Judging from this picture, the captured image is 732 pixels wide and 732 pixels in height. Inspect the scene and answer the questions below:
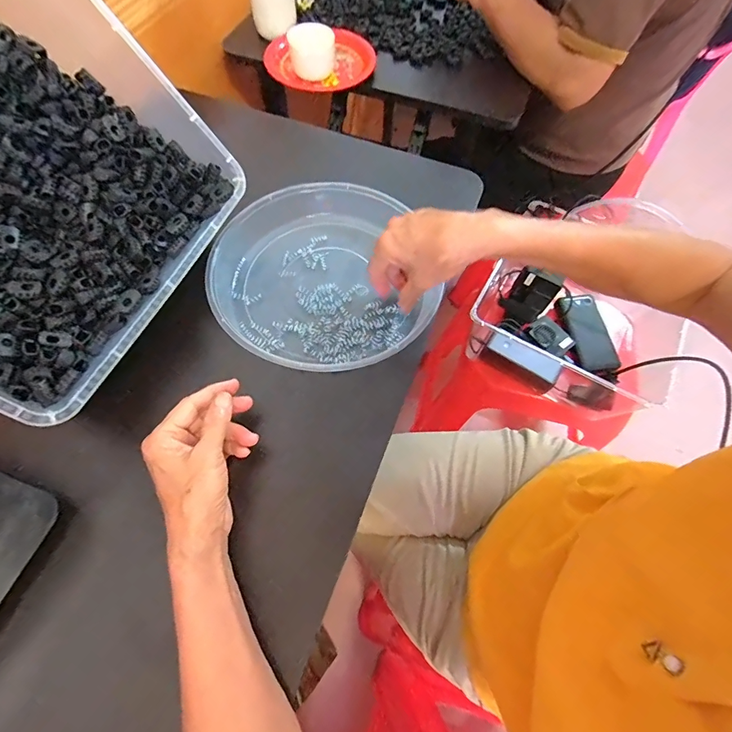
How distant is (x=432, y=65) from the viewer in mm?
644

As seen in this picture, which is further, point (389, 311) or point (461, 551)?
point (461, 551)

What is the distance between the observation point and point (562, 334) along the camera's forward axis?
0.721 meters

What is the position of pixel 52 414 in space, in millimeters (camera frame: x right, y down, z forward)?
(-231, 35, 290)

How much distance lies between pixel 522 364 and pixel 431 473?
29.2cm

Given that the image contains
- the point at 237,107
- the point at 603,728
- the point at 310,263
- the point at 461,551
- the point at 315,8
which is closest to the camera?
the point at 603,728

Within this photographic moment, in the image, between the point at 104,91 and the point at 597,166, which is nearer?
the point at 104,91

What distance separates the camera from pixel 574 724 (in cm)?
22.9

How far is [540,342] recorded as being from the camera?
0.704m

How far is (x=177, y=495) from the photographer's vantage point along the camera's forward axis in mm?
276

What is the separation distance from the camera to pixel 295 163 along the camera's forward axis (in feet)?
1.977

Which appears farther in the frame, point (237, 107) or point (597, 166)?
point (597, 166)

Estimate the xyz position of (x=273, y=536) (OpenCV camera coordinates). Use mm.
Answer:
(-85, 159, 365)

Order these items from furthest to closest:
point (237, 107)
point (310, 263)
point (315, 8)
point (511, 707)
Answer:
1. point (315, 8)
2. point (237, 107)
3. point (310, 263)
4. point (511, 707)

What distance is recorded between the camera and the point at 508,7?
1.929 ft

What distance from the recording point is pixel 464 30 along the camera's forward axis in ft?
2.221

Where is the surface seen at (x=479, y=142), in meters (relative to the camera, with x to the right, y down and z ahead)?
(0.238, -0.469, 0.815)

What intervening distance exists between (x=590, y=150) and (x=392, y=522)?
2.532 feet

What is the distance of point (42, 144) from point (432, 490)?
0.520 meters

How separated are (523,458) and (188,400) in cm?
39.2

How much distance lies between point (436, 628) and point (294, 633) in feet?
0.708

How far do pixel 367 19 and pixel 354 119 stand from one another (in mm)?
153

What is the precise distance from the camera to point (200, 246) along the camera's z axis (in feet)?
1.231
